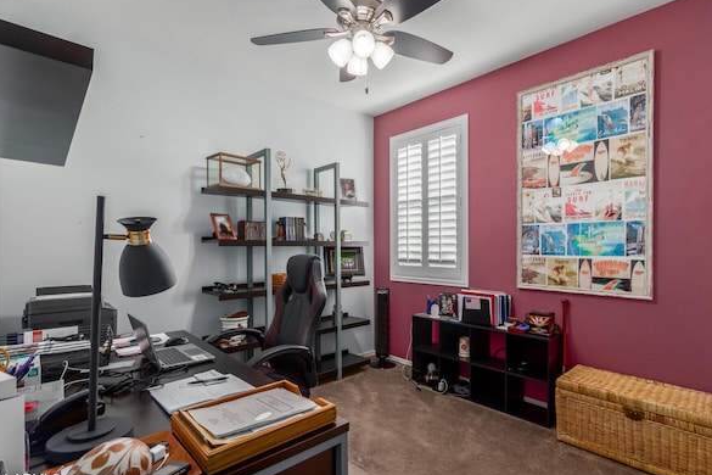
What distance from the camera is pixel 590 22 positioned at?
2568 mm

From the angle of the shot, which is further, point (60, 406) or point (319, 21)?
point (319, 21)

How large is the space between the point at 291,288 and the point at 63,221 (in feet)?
5.17

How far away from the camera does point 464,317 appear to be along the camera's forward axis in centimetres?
316

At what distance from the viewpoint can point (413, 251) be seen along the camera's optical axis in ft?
12.9

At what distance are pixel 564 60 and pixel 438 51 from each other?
1.23m

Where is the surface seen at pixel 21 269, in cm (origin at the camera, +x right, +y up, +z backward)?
(-209, -20, -237)

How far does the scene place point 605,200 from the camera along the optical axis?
258cm

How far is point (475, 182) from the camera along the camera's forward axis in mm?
3403

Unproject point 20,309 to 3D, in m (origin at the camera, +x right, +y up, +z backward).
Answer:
(-2.10, -0.45, -2.37)

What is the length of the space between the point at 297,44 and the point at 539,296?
8.93ft

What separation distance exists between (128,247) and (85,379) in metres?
0.82

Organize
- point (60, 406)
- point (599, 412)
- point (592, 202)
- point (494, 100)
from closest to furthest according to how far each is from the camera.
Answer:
point (60, 406)
point (599, 412)
point (592, 202)
point (494, 100)

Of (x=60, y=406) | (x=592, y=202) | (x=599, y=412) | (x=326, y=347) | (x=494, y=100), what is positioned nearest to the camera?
(x=60, y=406)

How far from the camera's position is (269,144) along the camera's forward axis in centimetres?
357

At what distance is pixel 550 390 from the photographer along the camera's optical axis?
8.54 feet

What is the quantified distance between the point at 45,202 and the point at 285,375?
1931 millimetres

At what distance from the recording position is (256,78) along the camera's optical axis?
11.4 feet

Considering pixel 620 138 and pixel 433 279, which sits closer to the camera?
pixel 620 138

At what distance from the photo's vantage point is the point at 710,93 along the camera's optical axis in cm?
221

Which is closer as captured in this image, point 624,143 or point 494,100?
point 624,143

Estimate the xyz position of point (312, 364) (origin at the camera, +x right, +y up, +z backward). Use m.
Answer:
(-0.24, -0.71, -2.07)

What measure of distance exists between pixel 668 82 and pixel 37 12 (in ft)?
13.3
